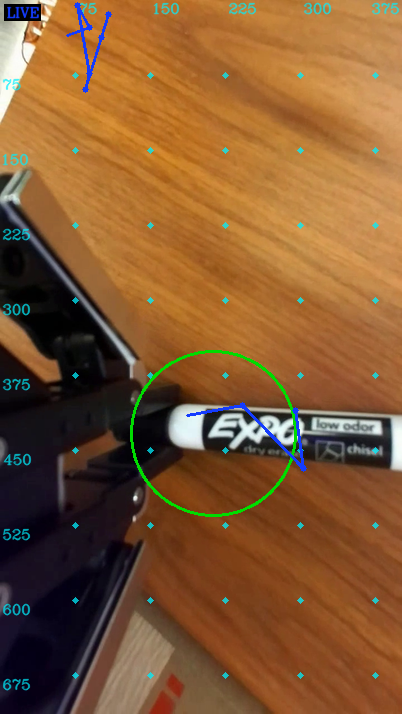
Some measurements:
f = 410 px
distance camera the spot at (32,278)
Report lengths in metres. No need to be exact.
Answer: Looks like 0.09 metres.
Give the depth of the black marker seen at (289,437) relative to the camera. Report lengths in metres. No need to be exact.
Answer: The depth is 0.14 metres.
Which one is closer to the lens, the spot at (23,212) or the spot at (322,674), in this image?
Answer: The spot at (23,212), it seems.
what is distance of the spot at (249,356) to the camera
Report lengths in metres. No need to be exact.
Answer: Depth: 0.16 metres.
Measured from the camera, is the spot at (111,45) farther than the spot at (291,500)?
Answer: yep
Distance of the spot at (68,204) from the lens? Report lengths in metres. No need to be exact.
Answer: I'd say 0.20 metres.
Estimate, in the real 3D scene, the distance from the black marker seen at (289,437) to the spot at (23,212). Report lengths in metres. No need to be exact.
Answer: It comes to 0.10 metres.
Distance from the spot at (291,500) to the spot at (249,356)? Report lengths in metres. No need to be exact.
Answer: Just about 0.06 metres.
